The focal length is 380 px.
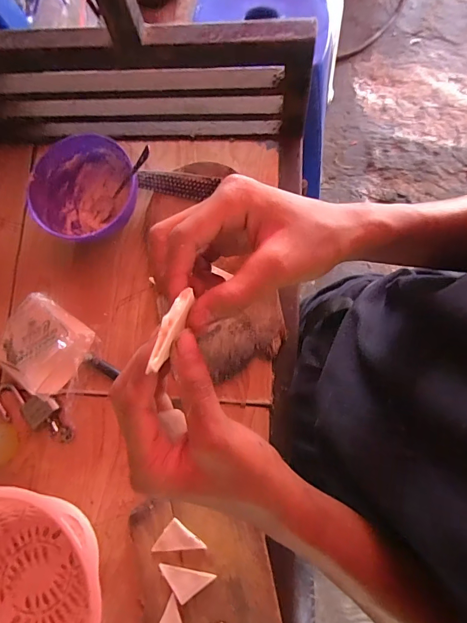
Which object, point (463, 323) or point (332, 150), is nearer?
point (463, 323)

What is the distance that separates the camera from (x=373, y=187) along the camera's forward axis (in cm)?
154.6

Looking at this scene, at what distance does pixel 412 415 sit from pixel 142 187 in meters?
0.491

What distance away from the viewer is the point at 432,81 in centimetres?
166.0

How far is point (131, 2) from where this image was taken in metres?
0.410

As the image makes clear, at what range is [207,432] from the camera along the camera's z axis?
7.88 inches

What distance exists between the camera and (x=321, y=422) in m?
0.338

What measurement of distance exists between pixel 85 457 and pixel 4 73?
52.7cm

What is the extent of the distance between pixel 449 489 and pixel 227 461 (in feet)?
0.388

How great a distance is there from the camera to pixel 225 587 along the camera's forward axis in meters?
0.464

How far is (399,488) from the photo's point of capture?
0.242 metres

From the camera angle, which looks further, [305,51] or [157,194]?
[157,194]

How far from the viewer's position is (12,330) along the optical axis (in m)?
0.534

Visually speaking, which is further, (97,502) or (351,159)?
(351,159)

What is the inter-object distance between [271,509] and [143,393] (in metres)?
0.100

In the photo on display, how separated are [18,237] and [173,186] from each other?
268 mm

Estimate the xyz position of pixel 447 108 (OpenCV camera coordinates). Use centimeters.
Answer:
(90.4, -86.1, 162.5)

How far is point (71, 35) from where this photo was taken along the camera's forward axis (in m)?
0.460

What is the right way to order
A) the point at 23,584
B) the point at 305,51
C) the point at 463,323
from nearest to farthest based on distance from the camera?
the point at 463,323
the point at 305,51
the point at 23,584

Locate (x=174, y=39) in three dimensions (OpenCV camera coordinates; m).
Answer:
(-0.068, -0.317, 0.448)

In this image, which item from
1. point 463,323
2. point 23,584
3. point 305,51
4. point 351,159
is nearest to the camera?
point 463,323

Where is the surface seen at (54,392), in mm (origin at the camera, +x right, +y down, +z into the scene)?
(-245, 110, 525)

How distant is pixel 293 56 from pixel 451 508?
481mm
